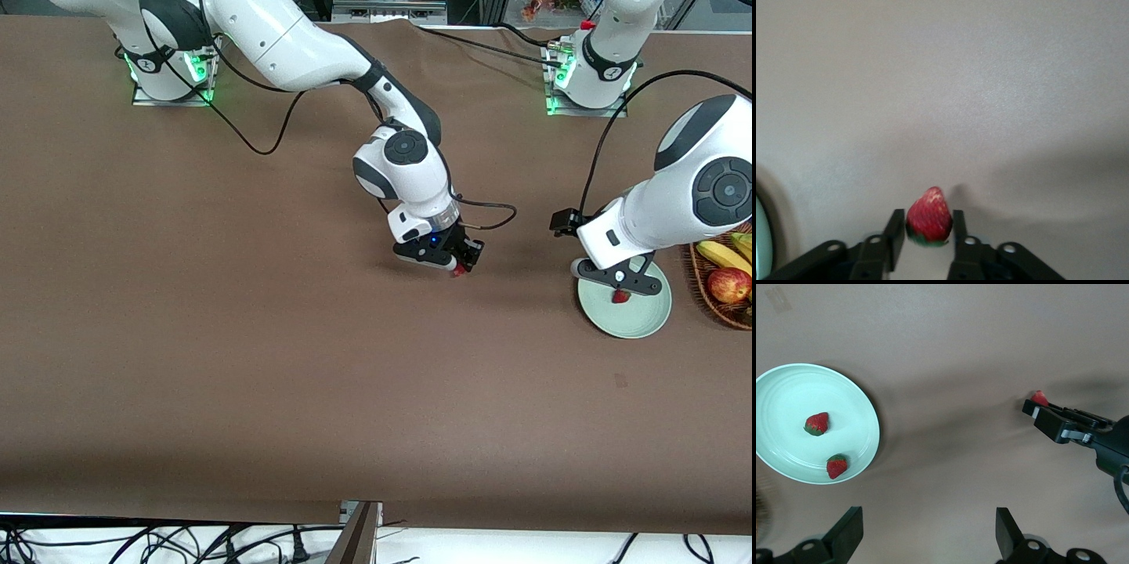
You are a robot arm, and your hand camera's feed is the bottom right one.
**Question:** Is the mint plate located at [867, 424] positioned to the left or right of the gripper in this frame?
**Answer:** Left.

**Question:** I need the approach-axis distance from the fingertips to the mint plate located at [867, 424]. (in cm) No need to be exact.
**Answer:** 21 centimeters.

